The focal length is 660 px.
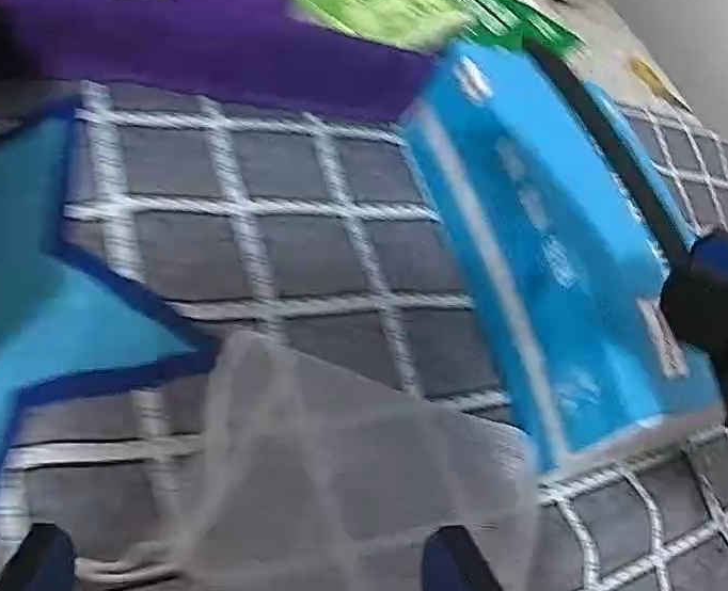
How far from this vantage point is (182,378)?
0.176 m

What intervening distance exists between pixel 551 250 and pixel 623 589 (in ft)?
0.400

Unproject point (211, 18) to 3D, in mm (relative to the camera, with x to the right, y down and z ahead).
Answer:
(-50, -99, 212)

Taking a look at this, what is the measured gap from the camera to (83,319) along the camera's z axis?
171mm

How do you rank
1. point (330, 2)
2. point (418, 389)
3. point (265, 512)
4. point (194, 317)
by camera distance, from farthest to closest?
point (330, 2), point (418, 389), point (194, 317), point (265, 512)

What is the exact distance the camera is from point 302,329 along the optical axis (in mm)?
204

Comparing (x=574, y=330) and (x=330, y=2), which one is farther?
(x=330, y=2)

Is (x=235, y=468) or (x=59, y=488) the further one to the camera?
(x=235, y=468)

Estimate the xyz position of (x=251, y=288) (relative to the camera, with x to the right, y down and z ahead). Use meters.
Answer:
(-0.035, -0.002, 0.202)

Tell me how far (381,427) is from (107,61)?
158 millimetres

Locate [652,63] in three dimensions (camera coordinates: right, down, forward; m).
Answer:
(0.272, -0.216, 0.540)

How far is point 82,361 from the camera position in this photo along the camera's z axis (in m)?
0.165

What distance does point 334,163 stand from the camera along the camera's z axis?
0.251m

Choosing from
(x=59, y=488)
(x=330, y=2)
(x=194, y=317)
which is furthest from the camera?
(x=330, y=2)

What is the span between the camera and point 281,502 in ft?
0.553

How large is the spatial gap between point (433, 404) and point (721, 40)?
2.060 feet

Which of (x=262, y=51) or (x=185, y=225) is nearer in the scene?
(x=185, y=225)

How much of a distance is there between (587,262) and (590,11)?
0.442m

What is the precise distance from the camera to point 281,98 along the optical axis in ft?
0.821

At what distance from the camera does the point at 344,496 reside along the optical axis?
17.8cm

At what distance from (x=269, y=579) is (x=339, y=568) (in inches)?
0.80

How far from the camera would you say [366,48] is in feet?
0.793

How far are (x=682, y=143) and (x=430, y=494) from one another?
34.1 centimetres
